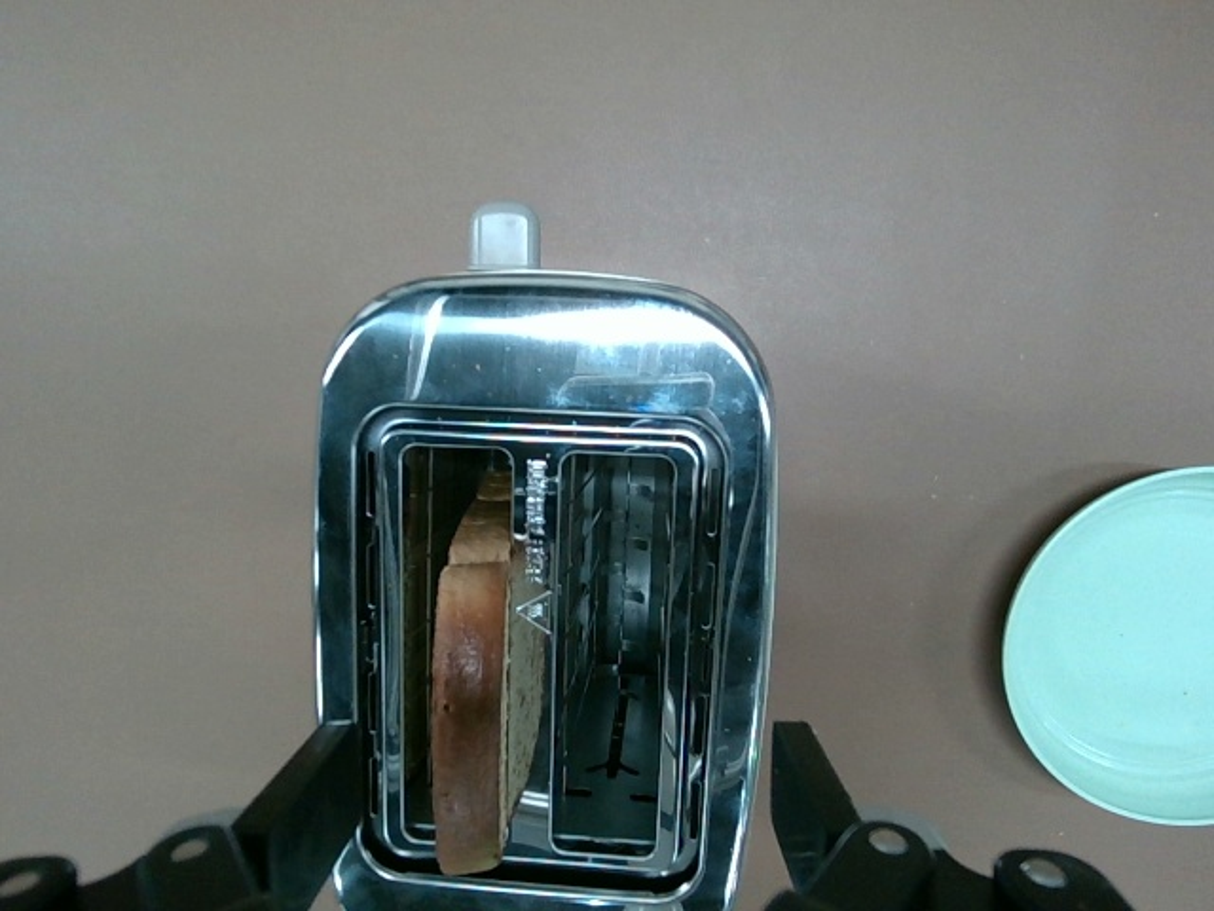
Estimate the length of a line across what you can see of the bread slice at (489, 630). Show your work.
Actual size ≈ 12.7 cm
Edge pixels: (482, 869), (494, 472)
Apparent size = sqrt((494 - 482)^2 + (869 - 472)^2) = 397 px
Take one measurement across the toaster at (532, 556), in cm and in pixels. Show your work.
Actual size ≈ 15.0 cm
Edge pixels: (315, 555), (773, 558)
Apparent size = sqrt((773 - 315)^2 + (558 - 555)^2) = 458 px
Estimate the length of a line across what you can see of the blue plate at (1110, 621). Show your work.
Actual size ≈ 17.7 cm
Edge pixels: (1108, 494), (1108, 807)
Apparent size = 807 - 494 = 313 px
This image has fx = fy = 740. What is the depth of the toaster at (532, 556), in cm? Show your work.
Depth = focal length * actual size / apparent size = 740 * 15.0 / 458 = 24.2 cm
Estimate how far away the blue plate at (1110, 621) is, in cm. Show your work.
Depth = focal length * actual size / apparent size = 740 * 17.7 / 313 = 41.8 cm
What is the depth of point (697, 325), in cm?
22.4
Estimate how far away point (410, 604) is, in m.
0.247
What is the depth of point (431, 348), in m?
0.227
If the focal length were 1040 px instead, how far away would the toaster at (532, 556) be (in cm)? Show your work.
Depth = focal length * actual size / apparent size = 1040 * 15.0 / 458 = 34.1 cm
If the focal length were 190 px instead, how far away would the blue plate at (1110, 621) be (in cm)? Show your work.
Depth = focal length * actual size / apparent size = 190 * 17.7 / 313 = 10.7 cm
